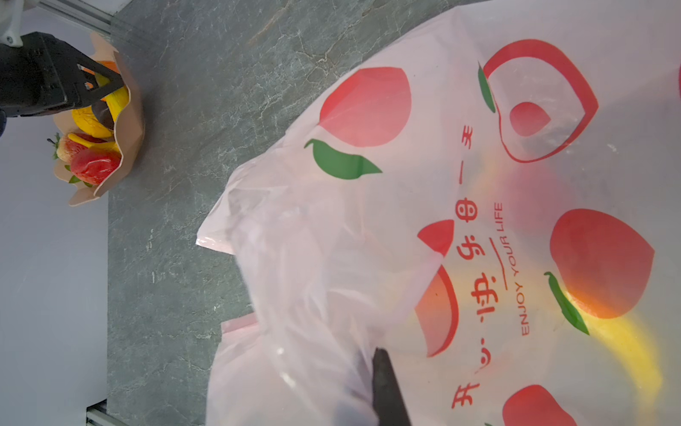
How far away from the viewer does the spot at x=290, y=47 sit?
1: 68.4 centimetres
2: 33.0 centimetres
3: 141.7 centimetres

2

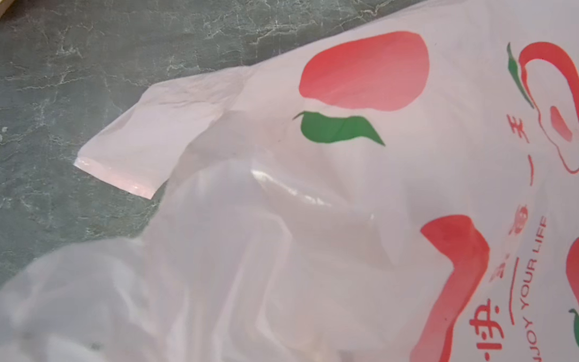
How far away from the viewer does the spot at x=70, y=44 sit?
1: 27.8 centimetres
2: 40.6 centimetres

2

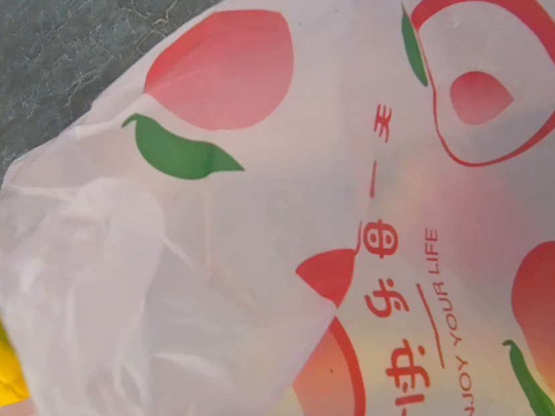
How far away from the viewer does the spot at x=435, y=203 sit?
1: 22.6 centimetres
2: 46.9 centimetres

1

